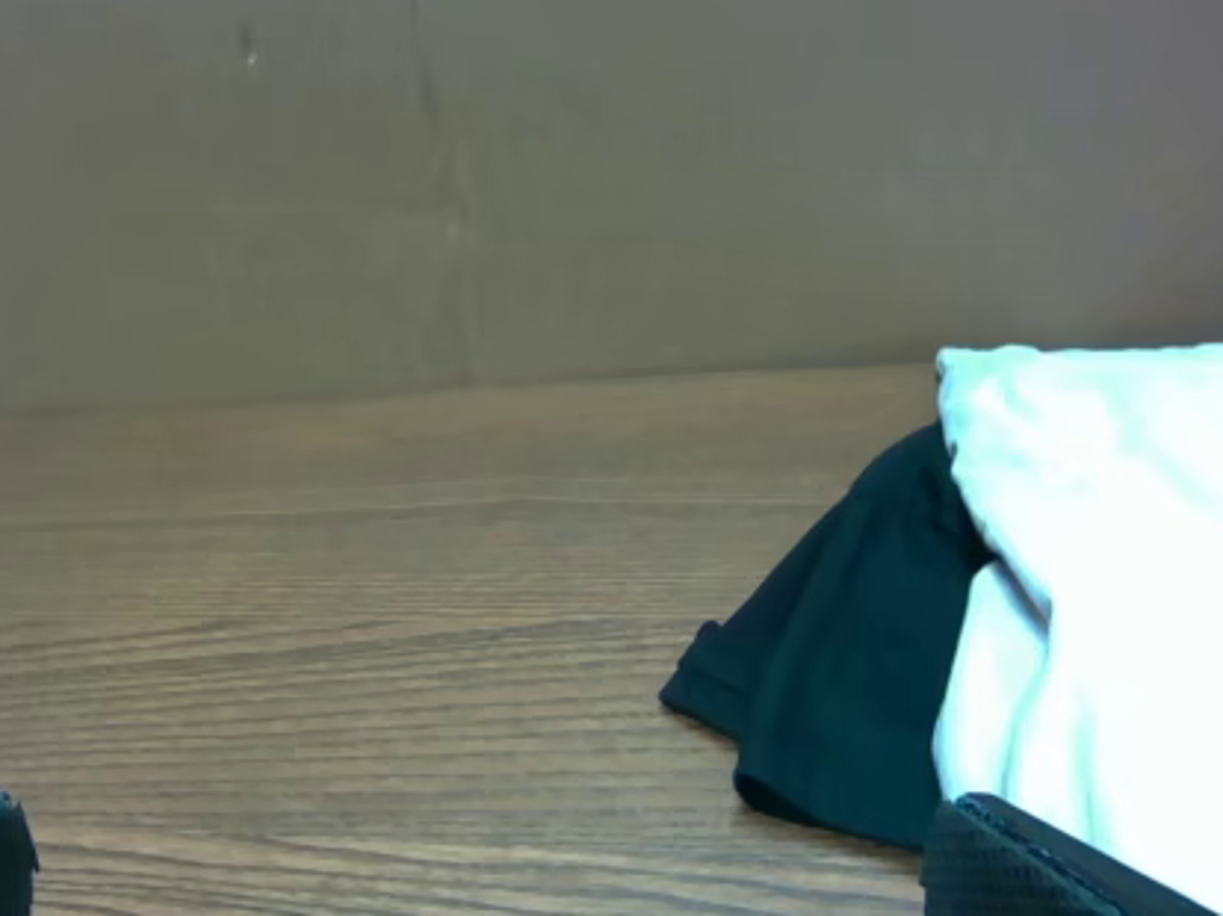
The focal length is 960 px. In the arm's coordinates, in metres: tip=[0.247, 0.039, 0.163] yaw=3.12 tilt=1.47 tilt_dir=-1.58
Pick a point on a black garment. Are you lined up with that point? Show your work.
Black garment: pixel (816, 675)
Going straight down, the gripper lands: below the picture
Gap right in the picture ~ 0.101 m
Gap up in the picture ~ 0.196 m
Picture right, in the arm's axes = (cos(yaw), sin(yaw)) = (cos(3.12), sin(3.12)) = (-1.000, 0.022)
Picture up, in the arm's axes = (-sin(yaw), cos(yaw)) = (-0.022, -1.000)
Move = gap right * picture right + gap up * picture up = 0.101 * (-1.000, 0.022) + 0.196 * (-0.022, -1.000) = (-0.105, -0.194) m
Goal = tip + move = (0.247, 0.039) + (-0.105, -0.194) = (0.142, -0.155) m
Length of the move = sqrt((-0.105)**2 + (-0.194)**2) = 0.221 m
Lined up (within 0.02 m)? 0.221 >= 0.02, so no
